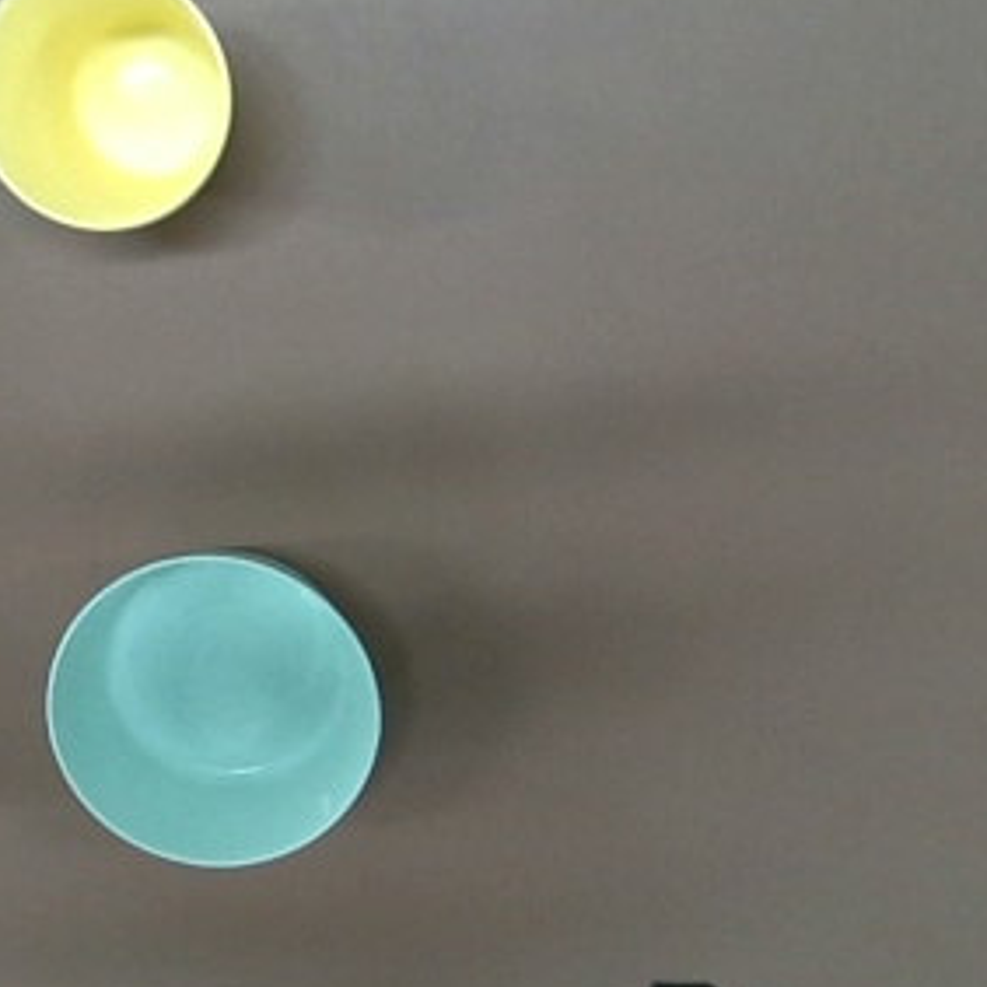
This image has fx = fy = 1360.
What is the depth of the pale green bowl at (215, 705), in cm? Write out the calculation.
Physical size ≈ 12.3 cm
Opposite edges: (47, 710), (379, 710)
Size in pixels = 379 − 47 = 332 px
Depth = focal length × physical size ÷ size in pixels = 1360 × 12.3 ÷ 332 = 50.4 cm
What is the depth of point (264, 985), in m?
0.564
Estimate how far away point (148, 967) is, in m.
0.564
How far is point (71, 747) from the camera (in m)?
0.506
